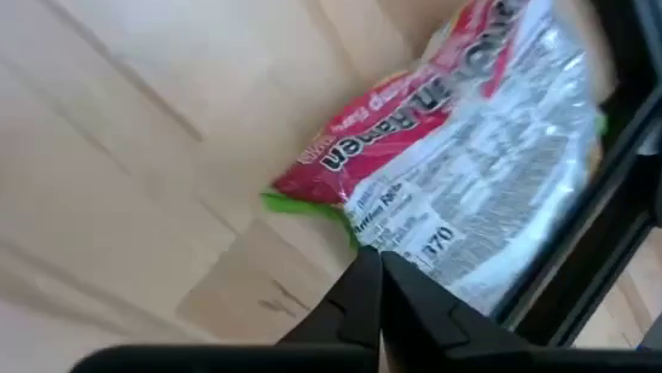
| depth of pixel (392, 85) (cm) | 14 |
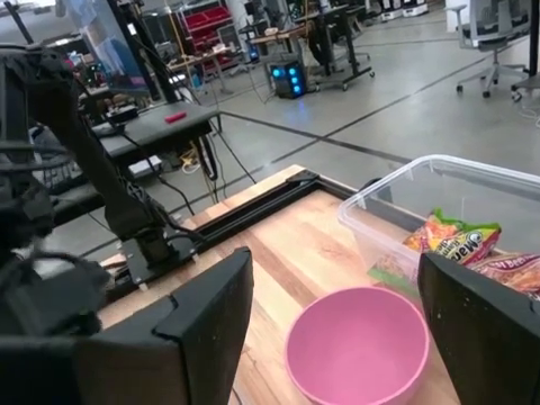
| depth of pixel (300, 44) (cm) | 543 |
